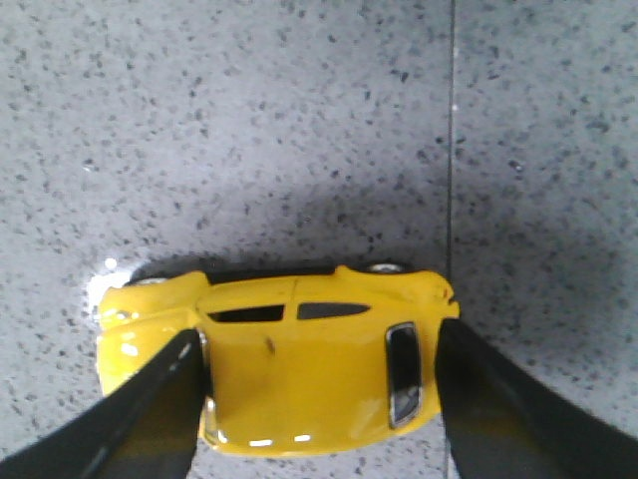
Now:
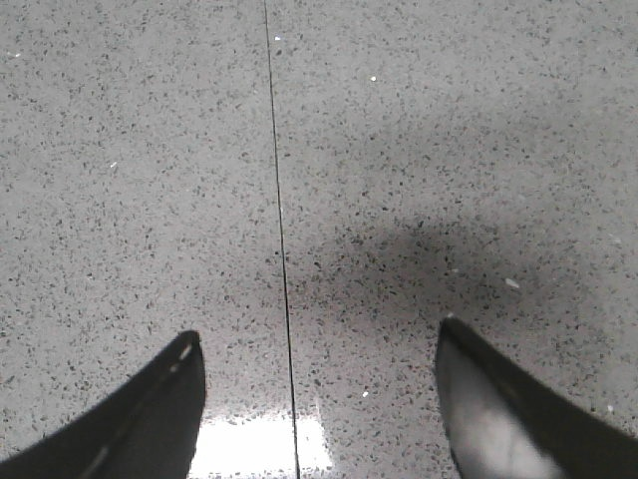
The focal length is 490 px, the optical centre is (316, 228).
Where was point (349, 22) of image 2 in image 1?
out of view
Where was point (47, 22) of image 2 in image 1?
out of view
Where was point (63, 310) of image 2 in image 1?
[45, 223]
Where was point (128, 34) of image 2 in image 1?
out of view
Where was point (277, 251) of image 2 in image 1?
[441, 137]
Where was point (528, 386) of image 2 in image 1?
on the gripper
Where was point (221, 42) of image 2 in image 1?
out of view
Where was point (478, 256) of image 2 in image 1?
out of view
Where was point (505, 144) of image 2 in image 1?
out of view
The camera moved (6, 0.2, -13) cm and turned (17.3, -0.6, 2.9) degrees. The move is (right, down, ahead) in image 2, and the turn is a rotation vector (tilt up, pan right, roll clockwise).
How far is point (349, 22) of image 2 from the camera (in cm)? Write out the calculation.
Same point in image 1: out of view, so can't triangulate
Depth ≈ 30.1 cm
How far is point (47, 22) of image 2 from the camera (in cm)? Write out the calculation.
Same point in image 1: out of view, so can't triangulate
Depth ≈ 30.9 cm
